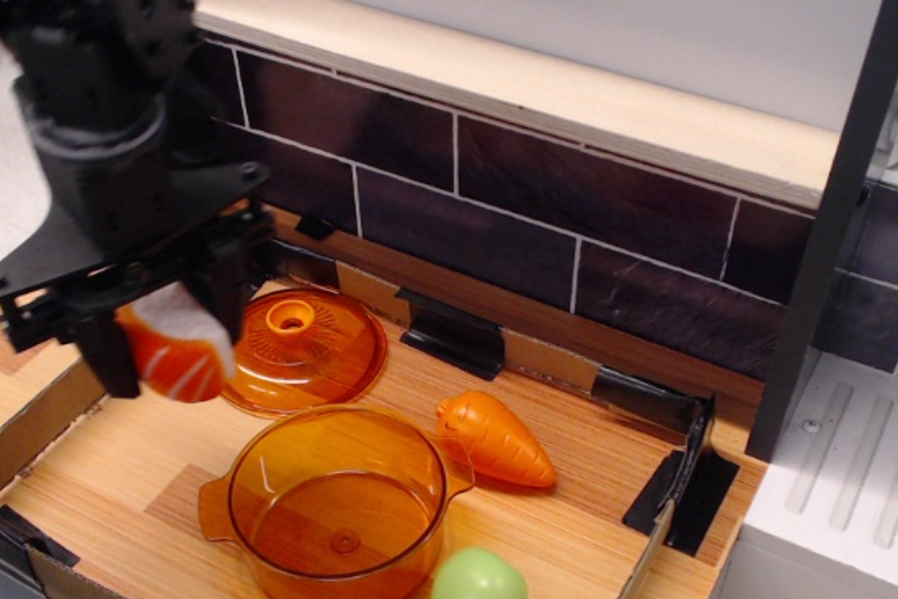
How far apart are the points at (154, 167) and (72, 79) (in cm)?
4.0
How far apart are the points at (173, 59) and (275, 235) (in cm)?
8.8
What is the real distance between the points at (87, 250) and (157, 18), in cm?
8.3
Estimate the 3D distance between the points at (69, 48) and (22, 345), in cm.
10.7
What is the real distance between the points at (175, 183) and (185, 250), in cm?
2.3
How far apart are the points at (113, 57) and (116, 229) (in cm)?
5.9
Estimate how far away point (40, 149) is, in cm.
28.7
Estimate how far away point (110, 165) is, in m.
0.296
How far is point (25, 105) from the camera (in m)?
0.304
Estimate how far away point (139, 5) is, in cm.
26.4
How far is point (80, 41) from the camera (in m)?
0.262
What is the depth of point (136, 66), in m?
0.274
